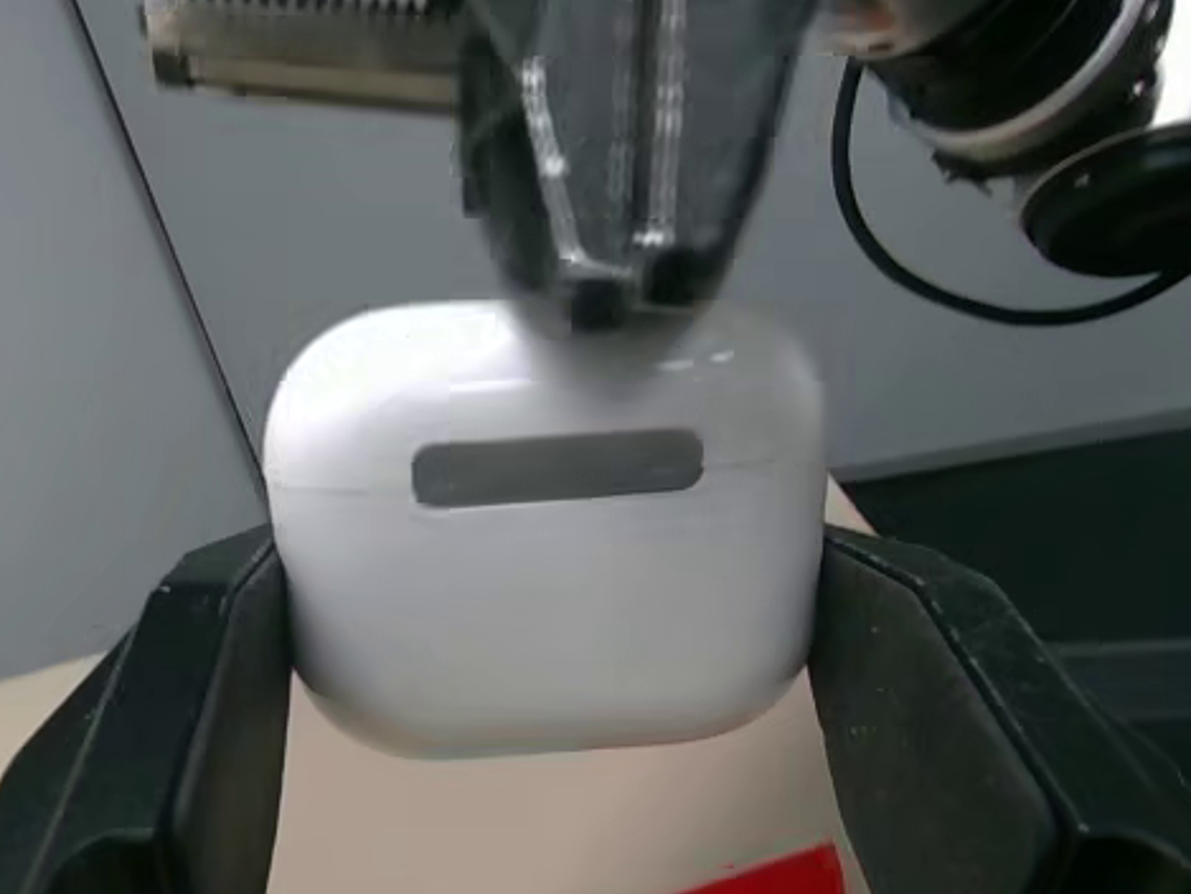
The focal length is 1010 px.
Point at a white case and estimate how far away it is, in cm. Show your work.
Location: (481, 618)
Edges: (275, 528), (818, 528)
Span in pixels = 818 - 275 = 543 px
Physical span ≈ 4.7 cm
Distance from the camera = focal length × physical span / span in pixels = 1010 × 4.7 / 543 = 8.7 cm
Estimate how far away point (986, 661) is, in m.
0.07
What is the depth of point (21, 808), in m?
0.06
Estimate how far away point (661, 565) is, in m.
0.09
